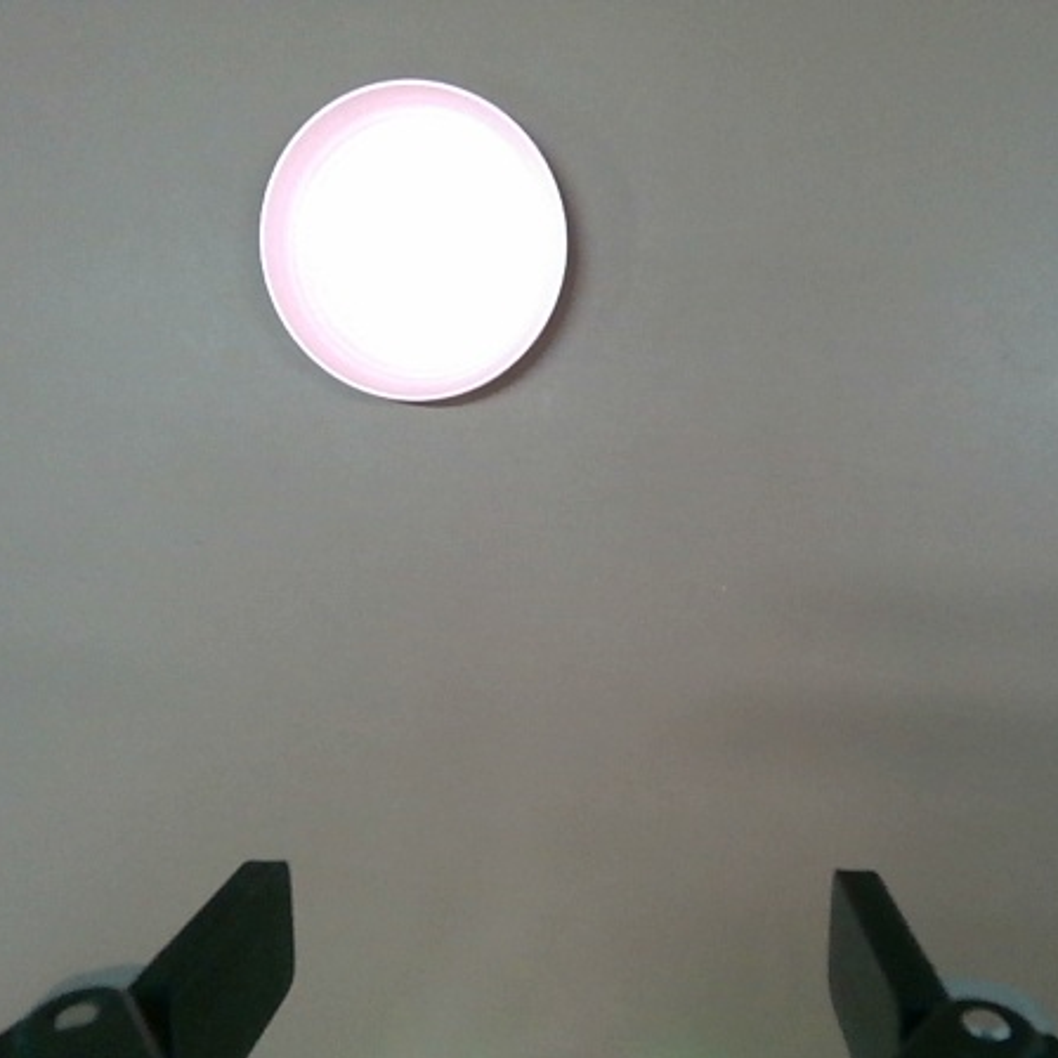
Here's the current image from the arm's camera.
100 millimetres: is the pink plate at [414, 239] wider than that?
Answer:
Yep
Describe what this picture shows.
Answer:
A round, pale pink dish with a brightly overexposed white center sits on a plain grey surface, with two dark gripper fingers visible at the bottom corners.
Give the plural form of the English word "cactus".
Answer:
The plural of "cactus" is "cacti" or "cactuses".
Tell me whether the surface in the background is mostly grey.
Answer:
Yes, the background surface is mostly grey.
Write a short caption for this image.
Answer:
Pink dish before an open gripper
